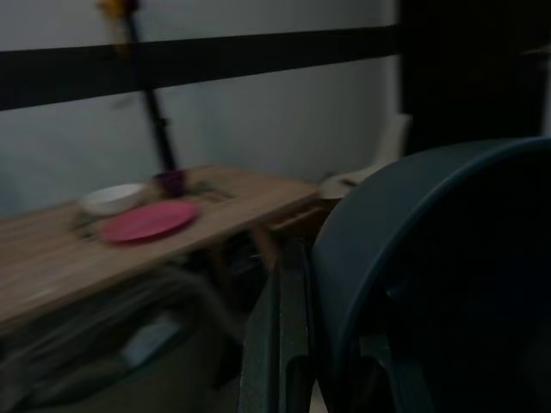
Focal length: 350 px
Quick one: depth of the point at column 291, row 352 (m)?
Its depth is about 0.063 m.
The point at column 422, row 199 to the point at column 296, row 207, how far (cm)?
72.0 cm
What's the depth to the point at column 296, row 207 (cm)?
Estimated at 78.4 cm.
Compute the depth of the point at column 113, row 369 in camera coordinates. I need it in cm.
It's about 81.0 cm away.
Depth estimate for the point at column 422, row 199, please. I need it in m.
0.065 m.
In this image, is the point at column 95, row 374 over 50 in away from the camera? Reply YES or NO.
NO
